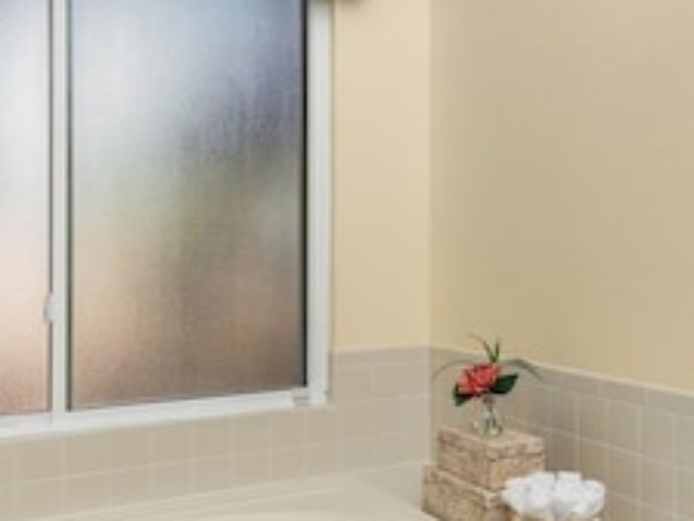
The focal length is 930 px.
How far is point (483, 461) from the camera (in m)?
2.152
